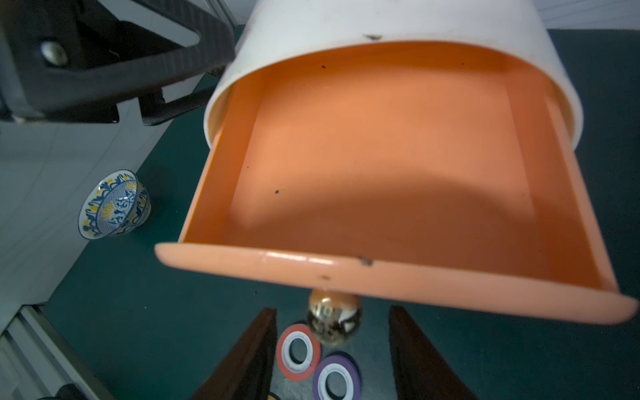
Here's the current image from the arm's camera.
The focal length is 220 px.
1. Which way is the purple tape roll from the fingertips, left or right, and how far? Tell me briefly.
Roughly 10 millimeters right.
